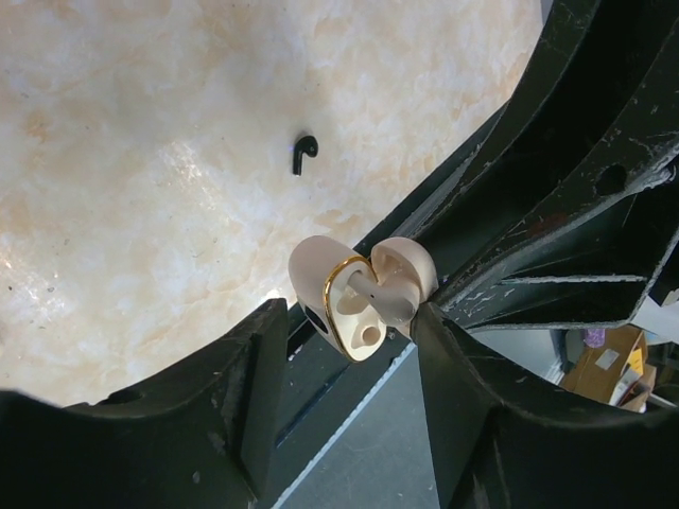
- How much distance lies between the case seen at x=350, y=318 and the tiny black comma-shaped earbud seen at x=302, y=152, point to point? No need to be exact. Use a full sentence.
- A string stretched from the case seen at x=350, y=318 to the tiny black comma-shaped earbud seen at x=302, y=152 would measure 210 mm.
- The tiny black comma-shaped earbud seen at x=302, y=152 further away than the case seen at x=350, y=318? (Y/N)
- Y
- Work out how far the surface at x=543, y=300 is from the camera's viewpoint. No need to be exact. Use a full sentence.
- Measured from the camera, the surface at x=543, y=300 is 165 mm away.
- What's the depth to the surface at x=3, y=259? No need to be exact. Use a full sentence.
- Seen from the camera, the surface at x=3, y=259 lies at a depth of 243 mm.
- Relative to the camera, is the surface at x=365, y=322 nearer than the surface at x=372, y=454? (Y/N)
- Y
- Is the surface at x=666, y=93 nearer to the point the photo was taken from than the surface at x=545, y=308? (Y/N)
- Y
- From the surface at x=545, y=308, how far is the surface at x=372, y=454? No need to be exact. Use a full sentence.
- The 3D distance between the surface at x=545, y=308 and the surface at x=372, y=454 comes to 413 mm.
